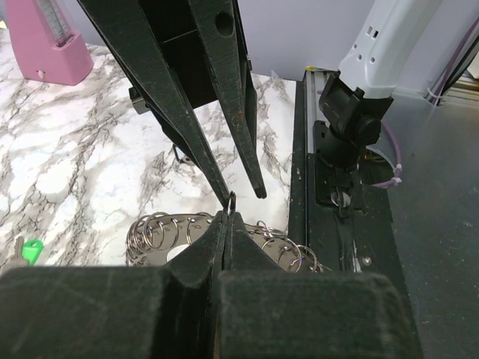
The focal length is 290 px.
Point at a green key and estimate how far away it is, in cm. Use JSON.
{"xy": [32, 247], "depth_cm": 34.0}
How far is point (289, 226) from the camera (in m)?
0.41
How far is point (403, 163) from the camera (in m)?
0.51
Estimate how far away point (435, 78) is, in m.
0.64
